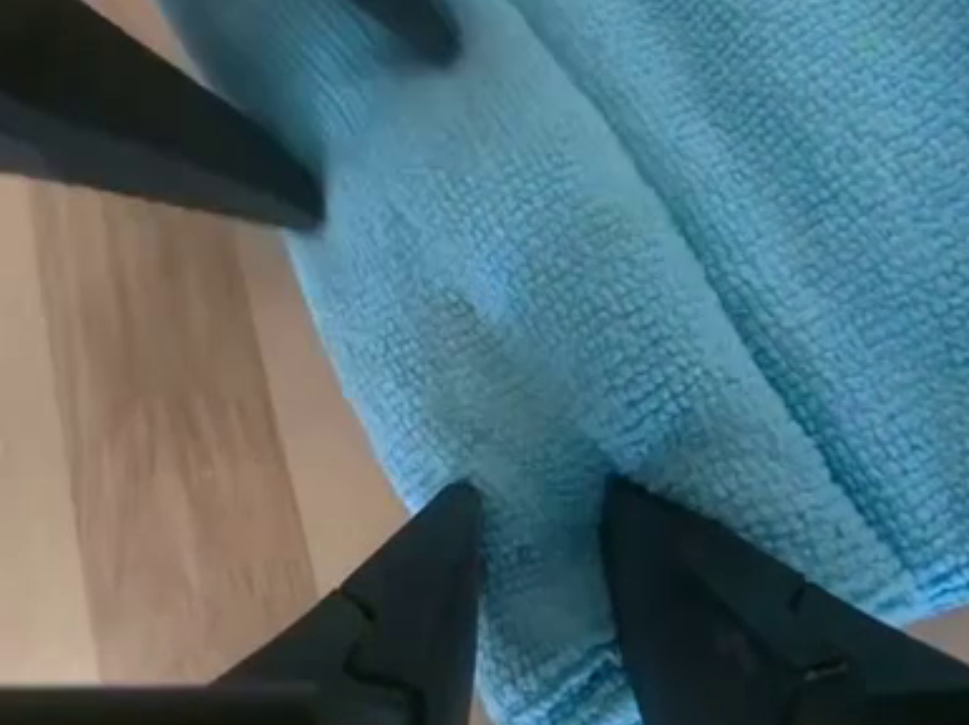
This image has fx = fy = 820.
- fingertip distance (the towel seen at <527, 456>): 0.7 centimetres
